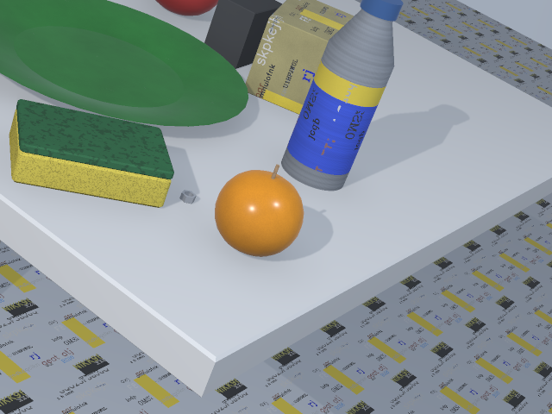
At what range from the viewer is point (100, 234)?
2.212 feet

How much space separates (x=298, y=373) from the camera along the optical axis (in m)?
2.12

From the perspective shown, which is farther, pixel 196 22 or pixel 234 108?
pixel 196 22

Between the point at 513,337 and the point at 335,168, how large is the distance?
182.7cm

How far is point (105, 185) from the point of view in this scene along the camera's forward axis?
0.71 meters

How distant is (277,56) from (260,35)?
8.0 centimetres

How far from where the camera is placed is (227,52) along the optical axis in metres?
1.01

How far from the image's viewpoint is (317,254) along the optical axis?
751 mm

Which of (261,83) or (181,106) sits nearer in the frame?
(181,106)

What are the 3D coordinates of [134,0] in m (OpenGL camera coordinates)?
(-0.145, 0.211, -1.083)

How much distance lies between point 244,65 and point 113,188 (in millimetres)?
347

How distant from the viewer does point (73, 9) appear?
96.9 centimetres

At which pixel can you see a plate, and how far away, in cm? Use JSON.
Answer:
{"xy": [117, 63], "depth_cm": 91.5}

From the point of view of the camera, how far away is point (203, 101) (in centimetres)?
89.1

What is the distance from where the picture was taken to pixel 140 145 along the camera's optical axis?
73.4 cm

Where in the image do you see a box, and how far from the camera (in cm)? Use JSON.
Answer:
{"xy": [239, 28], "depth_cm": 99.7}

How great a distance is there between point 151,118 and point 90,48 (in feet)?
0.47

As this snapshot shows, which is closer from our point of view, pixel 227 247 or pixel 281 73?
pixel 227 247

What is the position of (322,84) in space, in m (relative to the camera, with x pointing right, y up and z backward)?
(0.035, 0.094, -0.815)
